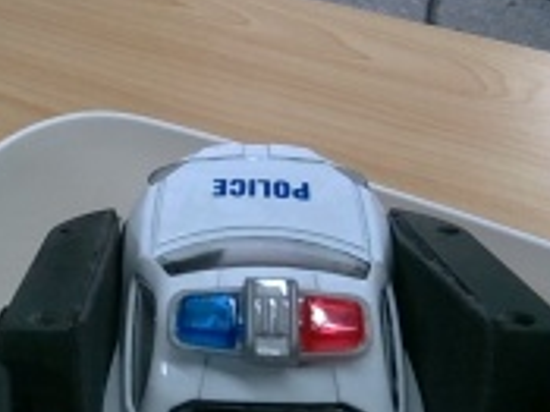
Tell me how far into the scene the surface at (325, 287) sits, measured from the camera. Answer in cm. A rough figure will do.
That's 8cm.
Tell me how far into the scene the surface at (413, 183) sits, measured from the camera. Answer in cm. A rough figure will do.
That's 37cm.
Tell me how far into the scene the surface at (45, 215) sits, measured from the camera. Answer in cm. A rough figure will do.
That's 20cm.
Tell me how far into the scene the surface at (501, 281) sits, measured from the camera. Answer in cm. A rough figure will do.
That's 8cm.
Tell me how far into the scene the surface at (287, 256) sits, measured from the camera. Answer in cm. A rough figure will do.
That's 8cm.
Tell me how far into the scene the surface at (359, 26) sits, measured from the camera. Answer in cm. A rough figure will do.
That's 46cm.
